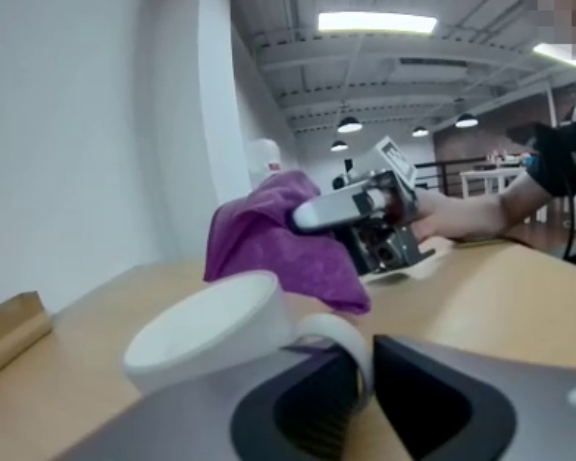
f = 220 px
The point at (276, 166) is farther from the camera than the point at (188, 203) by 0.72 m.
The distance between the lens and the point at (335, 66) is 3.29 m.
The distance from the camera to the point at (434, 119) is 4.30 m.
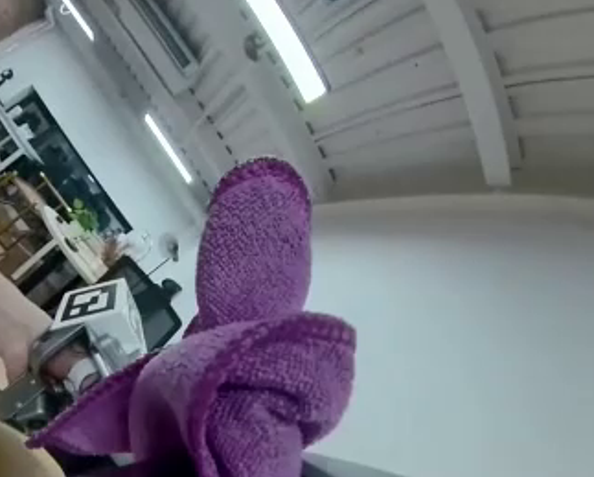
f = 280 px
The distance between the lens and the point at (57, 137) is 3.61 m.
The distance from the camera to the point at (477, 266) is 1.26 m.
